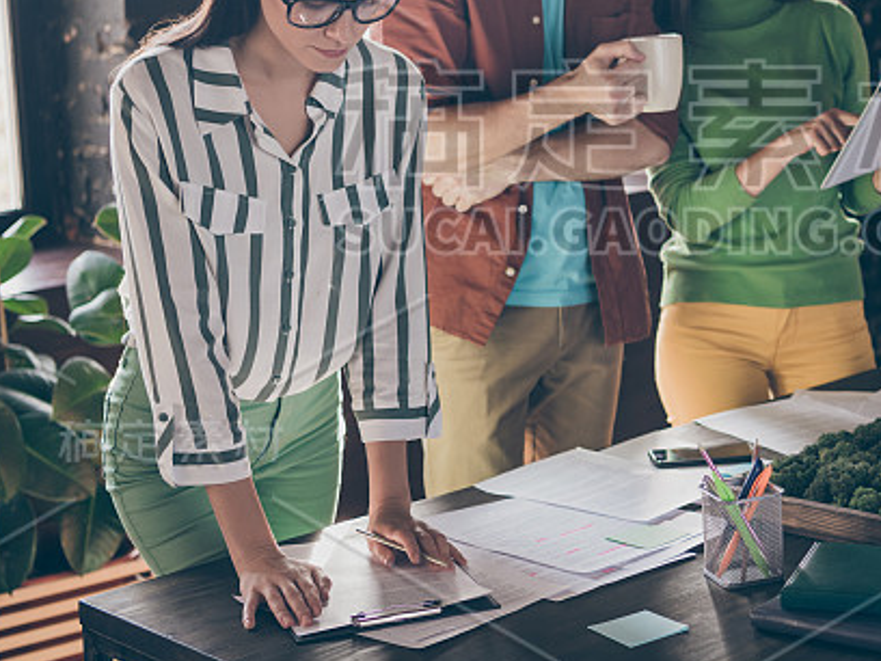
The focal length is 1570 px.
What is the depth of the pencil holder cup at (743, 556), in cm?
159.0
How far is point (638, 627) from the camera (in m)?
1.463
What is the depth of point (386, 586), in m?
1.558
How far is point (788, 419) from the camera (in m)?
2.092
